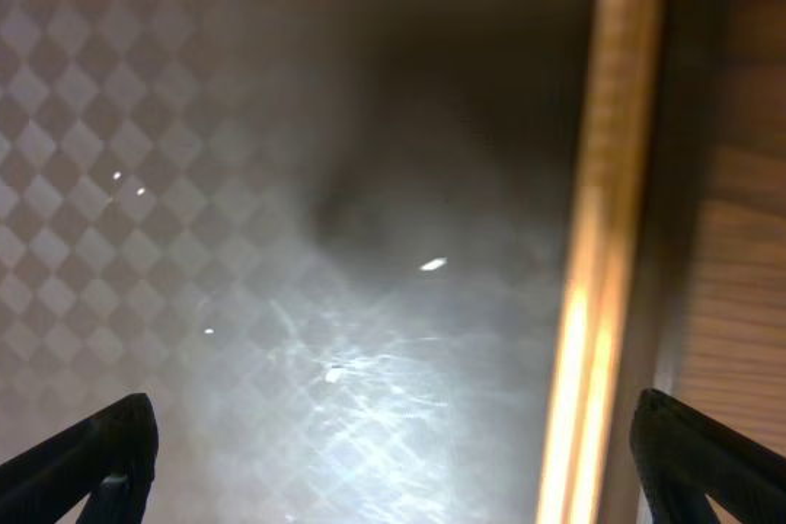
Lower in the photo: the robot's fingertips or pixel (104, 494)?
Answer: Pixel (104, 494) is lower in the photo.
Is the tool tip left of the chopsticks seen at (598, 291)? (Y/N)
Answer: Y
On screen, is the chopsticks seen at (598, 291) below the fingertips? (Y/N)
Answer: N.
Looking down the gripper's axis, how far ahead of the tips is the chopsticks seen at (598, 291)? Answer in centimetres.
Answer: Roughly 5.1 centimetres ahead of the tips.
